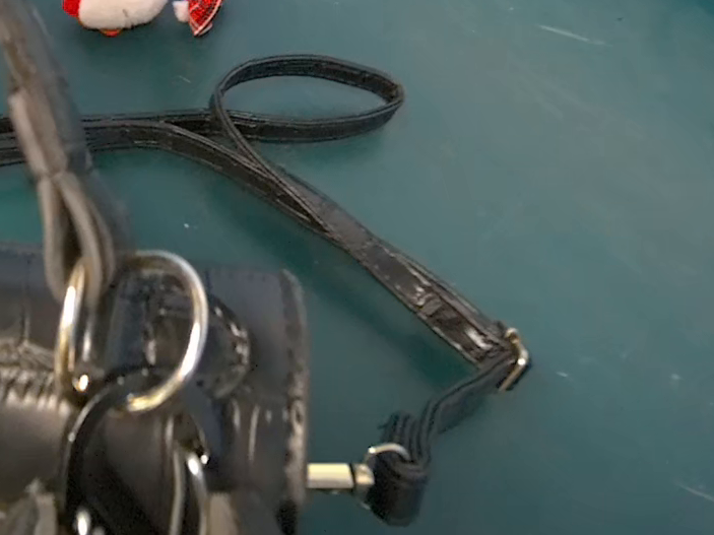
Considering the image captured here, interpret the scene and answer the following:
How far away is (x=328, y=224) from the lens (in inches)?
11.58

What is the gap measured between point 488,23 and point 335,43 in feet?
0.321

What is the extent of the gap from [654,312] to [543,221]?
5.1 centimetres

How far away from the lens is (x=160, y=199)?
0.948 ft

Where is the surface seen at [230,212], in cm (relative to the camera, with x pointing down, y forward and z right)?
(-2.2, 29.9, -5.5)

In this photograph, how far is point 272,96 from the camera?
13.64 inches

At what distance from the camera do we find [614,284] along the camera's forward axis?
0.345 meters

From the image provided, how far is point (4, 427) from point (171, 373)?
26 mm

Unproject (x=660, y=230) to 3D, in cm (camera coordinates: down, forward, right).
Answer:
(-1.9, 37.2, 12.5)

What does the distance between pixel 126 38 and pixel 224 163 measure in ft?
0.326

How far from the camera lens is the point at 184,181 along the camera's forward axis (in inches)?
11.77

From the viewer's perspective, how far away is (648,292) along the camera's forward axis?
348 millimetres

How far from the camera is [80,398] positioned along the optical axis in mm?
93

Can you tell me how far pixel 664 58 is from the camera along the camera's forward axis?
18.08 inches

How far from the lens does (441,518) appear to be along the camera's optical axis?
260 millimetres

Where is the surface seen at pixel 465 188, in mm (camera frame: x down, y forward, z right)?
(-36, 351, 45)
